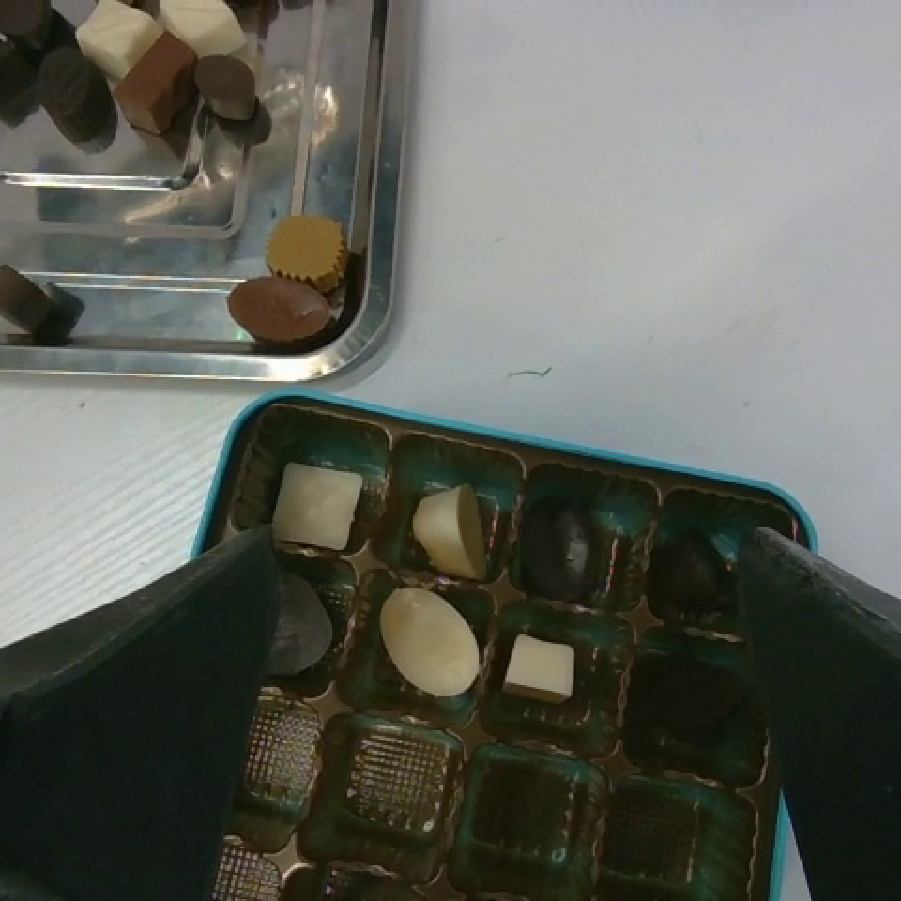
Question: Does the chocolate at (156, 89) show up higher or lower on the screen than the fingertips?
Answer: Higher

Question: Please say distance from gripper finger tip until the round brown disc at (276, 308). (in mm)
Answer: 187 mm

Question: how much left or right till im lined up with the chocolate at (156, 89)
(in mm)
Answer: Left 139 mm

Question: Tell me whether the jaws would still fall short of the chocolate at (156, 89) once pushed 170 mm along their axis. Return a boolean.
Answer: True

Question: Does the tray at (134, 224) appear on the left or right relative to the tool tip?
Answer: Left

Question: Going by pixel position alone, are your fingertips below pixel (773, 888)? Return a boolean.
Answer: False

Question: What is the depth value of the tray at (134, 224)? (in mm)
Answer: 325 mm

